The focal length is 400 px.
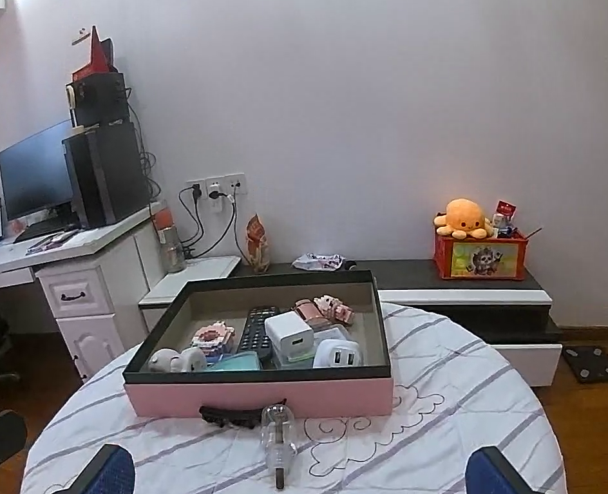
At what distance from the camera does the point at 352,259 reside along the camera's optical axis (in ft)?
5.384

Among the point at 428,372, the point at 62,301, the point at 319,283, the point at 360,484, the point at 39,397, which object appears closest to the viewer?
the point at 360,484

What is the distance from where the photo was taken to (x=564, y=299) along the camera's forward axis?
1.547 metres

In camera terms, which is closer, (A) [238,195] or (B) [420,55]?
(B) [420,55]

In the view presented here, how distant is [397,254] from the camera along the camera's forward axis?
1610mm

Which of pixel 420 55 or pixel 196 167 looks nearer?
pixel 420 55

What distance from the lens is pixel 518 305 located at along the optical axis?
3.939 ft

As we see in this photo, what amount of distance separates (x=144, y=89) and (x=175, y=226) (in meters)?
0.626

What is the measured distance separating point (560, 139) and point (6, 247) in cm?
247.8

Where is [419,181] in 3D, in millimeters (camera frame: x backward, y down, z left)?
(-1510, -268, -447)

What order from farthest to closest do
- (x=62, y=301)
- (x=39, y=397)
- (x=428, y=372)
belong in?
(x=39, y=397) > (x=62, y=301) > (x=428, y=372)

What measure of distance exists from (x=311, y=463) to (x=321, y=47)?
1444mm

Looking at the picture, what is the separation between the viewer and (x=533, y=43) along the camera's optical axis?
1245 mm

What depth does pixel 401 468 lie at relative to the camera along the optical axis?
0.293 m

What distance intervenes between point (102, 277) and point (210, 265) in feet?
1.658

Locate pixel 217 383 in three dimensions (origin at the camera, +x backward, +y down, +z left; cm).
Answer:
(-36.8, 13.2, 8.6)

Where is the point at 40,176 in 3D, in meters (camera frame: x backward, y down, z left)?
(-1.518, -0.393, 1.179)

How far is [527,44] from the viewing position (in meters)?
1.251

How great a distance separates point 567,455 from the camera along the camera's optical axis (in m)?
0.969

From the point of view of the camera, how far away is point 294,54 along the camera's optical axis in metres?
1.408

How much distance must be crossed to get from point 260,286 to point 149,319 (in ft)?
3.249

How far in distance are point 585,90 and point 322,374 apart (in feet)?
5.474

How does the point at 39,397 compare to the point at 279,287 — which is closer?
the point at 279,287
